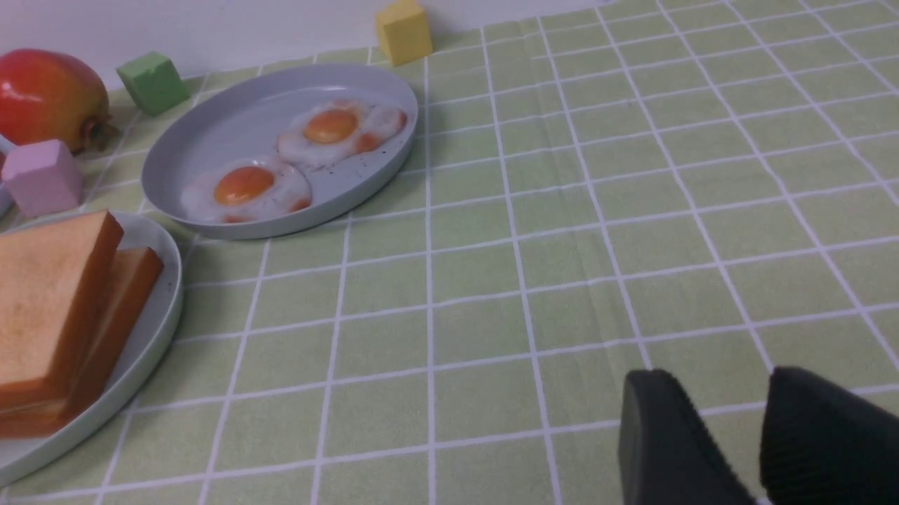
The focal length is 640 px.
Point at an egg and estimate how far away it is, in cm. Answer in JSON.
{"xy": [257, 190], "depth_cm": 40.1}
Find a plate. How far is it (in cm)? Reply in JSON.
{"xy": [226, 132], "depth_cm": 46.9}
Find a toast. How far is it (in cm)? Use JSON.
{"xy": [57, 254], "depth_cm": 32.5}
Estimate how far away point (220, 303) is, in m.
0.345
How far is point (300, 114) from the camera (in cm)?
47.1
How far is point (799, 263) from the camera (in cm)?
30.0
